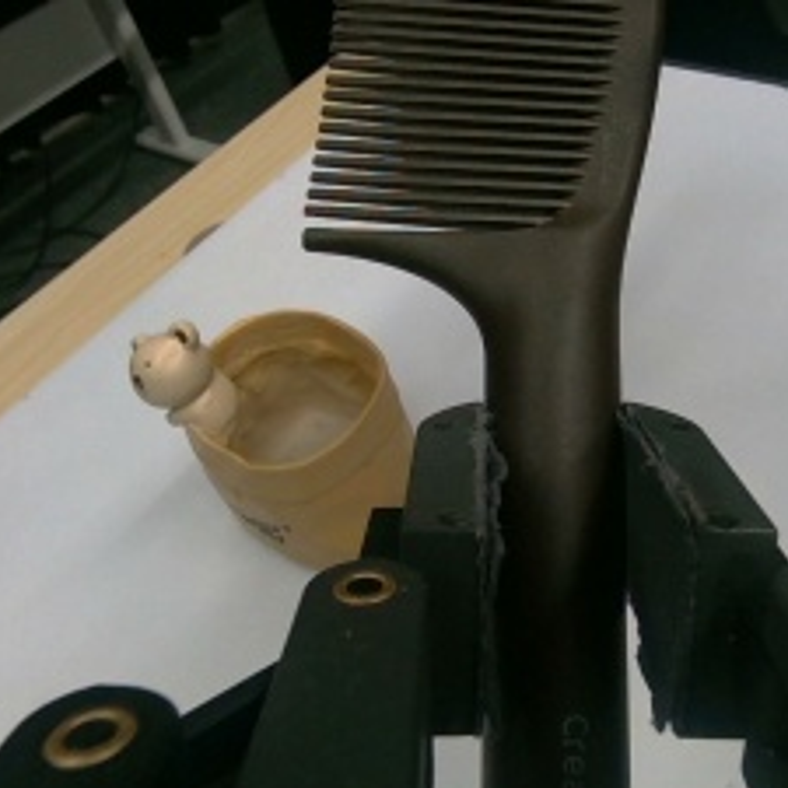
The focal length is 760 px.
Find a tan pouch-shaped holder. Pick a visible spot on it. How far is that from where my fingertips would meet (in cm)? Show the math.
Where the fingertips would meet: pixel (551, 470), depth ≈ 11.4 cm
Tan pouch-shaped holder: pixel (309, 464), depth ≈ 24.3 cm
Forward = object depth - fingertip depth = 24.3 - 11.4 = 12.9 cm
Right of the fingertips ≈ -6.6 cm
Down from the fingertips ≈ 0.6 cm
Distance = √(forward² + right² + down²) = √(12.9² + (-6.6)² + 0.6²) = 14.5 cm
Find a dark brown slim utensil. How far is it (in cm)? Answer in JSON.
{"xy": [488, 92], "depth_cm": 9.4}
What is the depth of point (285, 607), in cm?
29.6
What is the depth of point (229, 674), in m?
0.283
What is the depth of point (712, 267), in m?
0.378
